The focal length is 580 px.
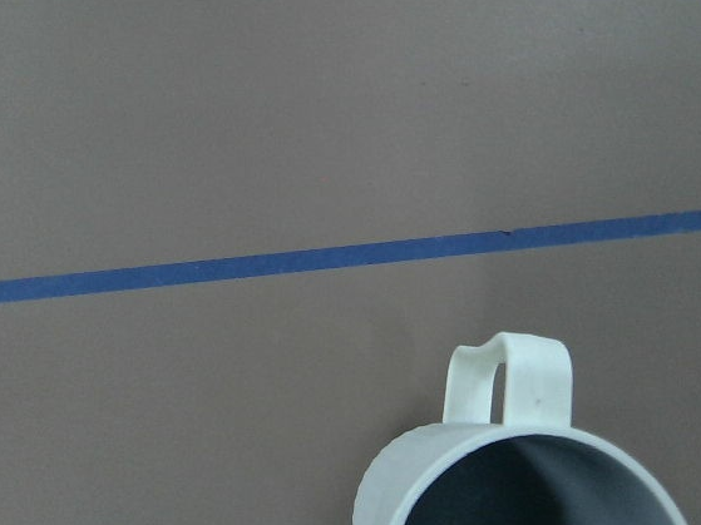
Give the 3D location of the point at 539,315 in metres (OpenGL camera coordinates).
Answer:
(0.087, -0.024, -0.270)

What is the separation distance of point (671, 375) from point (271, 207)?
0.20 m

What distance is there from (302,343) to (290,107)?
113 millimetres

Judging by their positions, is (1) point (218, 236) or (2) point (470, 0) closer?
(1) point (218, 236)

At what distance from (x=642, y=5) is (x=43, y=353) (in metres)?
0.34

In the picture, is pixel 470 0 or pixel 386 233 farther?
pixel 470 0

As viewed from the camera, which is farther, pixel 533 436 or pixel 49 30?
pixel 49 30

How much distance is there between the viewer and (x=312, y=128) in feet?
0.92

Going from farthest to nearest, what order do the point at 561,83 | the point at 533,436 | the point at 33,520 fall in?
the point at 561,83
the point at 33,520
the point at 533,436

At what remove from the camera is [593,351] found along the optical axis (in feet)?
0.88

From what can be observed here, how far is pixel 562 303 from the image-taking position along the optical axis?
0.892ft

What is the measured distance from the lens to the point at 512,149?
28.4cm

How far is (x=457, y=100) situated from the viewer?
286 mm

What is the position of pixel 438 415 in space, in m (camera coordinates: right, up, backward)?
(0.039, -0.068, -0.259)

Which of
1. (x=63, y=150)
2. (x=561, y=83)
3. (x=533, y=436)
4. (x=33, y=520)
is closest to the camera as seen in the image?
(x=533, y=436)

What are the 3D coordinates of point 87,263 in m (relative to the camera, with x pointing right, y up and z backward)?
(-0.119, -0.001, -0.260)

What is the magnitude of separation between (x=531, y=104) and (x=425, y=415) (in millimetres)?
158

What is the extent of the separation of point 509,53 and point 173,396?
0.752 ft

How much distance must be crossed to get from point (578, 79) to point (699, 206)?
0.08 metres

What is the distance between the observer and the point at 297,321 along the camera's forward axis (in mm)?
262

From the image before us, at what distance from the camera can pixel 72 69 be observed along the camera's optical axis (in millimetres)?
276

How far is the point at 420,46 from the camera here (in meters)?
0.29

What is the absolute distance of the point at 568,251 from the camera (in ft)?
0.91
